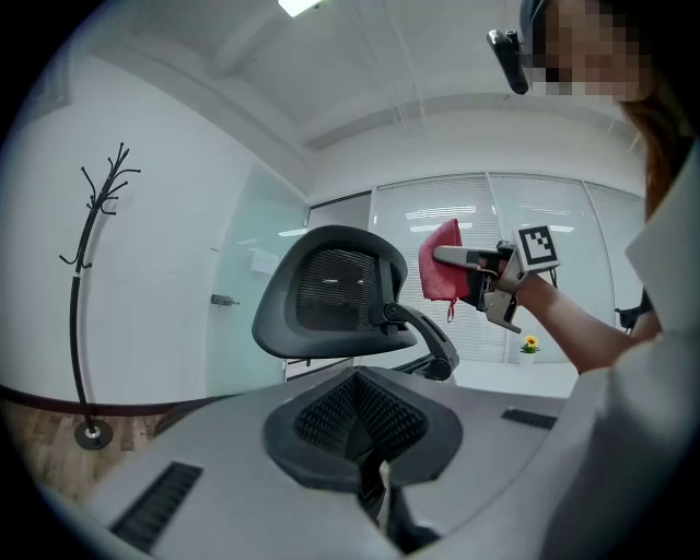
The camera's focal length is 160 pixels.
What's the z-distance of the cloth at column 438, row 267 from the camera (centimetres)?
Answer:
About 26.7 cm.
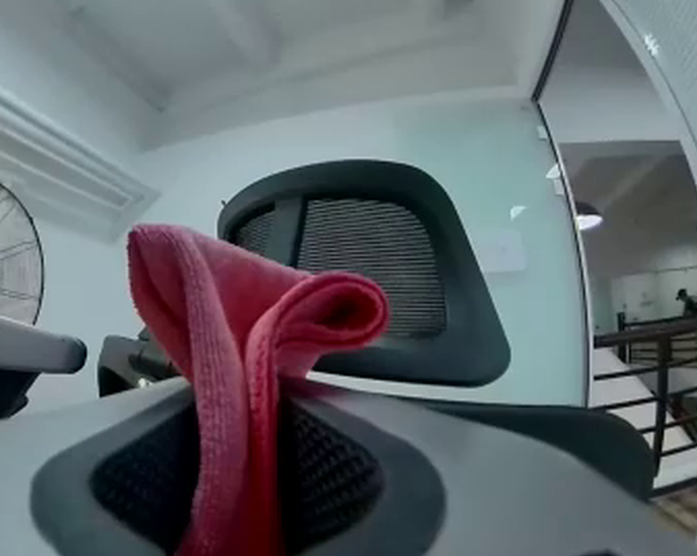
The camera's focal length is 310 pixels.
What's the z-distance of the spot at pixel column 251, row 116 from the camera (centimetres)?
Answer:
About 218.0 cm.
